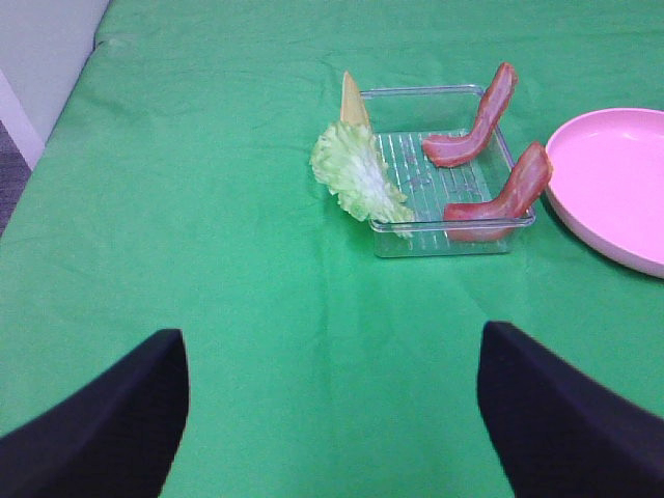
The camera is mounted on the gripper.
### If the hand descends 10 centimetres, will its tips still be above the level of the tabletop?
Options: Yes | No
Yes

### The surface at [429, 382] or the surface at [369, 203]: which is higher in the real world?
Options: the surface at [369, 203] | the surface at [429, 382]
the surface at [369, 203]

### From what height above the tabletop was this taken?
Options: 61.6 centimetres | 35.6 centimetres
35.6 centimetres

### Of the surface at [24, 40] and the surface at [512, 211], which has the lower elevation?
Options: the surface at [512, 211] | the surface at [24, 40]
the surface at [512, 211]

